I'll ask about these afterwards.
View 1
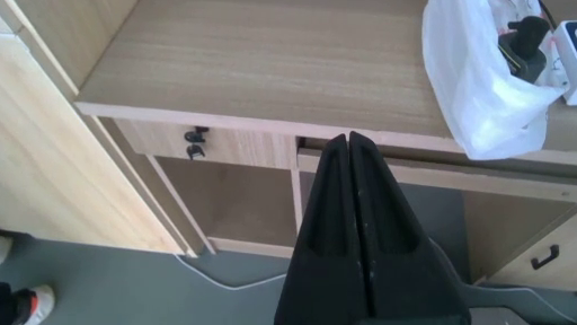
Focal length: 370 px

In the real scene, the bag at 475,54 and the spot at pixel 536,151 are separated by 6.4 inches, point to point.
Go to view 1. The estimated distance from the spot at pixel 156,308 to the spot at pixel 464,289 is 32.8 inches.
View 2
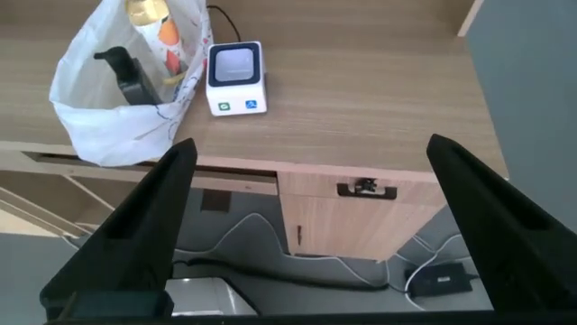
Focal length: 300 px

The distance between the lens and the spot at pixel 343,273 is 41.9 inches.
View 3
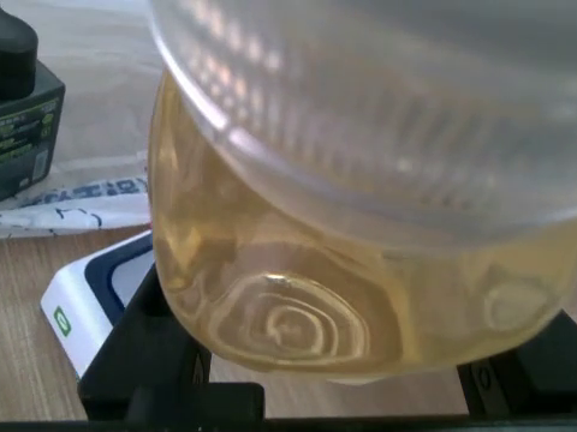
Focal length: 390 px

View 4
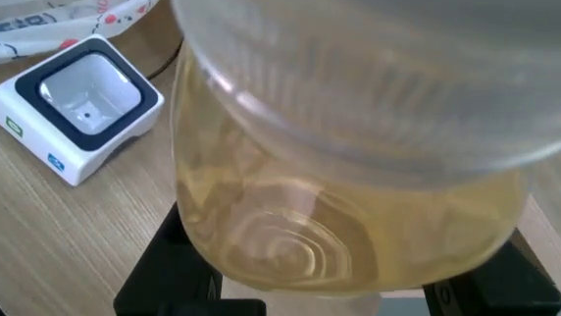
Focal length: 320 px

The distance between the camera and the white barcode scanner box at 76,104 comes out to 11.9 inches.
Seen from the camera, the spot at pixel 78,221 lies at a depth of 12.2 inches.
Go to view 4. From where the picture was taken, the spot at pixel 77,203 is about 12.4 inches away.
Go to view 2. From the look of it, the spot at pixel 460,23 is 24.0 inches from the camera.
